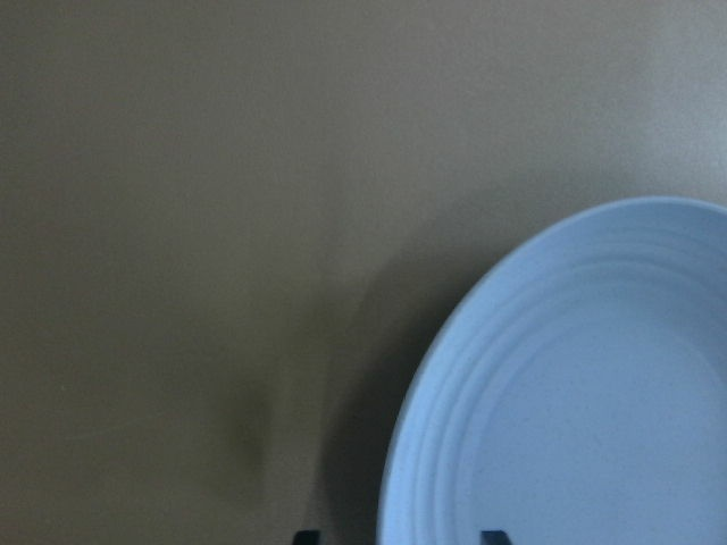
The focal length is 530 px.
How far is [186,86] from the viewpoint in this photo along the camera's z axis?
0.17m

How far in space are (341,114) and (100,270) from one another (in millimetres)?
96

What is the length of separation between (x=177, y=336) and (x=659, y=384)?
19.0 centimetres

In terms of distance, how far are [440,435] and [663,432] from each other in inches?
4.13

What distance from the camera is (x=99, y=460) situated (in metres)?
0.16

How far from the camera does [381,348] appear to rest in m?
0.19

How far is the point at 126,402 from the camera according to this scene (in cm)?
16.5

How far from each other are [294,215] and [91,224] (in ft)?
0.21

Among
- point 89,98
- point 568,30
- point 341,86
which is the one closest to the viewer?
point 89,98

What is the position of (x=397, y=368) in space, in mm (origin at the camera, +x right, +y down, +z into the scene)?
(12, 33, 190)

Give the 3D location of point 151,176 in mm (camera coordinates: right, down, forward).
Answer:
(-68, -32, 170)

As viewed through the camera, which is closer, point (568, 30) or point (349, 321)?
point (349, 321)

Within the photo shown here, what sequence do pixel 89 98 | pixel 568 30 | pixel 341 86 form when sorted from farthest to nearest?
pixel 568 30
pixel 341 86
pixel 89 98

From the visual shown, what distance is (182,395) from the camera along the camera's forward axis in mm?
170

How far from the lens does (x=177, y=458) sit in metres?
0.17

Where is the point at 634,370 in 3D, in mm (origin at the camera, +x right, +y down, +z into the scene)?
(110, 39, 215)

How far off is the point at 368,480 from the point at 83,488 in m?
0.09

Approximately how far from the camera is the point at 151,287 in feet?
0.55

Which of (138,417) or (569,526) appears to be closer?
(138,417)

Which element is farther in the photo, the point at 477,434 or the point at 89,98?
the point at 477,434

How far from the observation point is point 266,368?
177 millimetres

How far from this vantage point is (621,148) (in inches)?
8.73
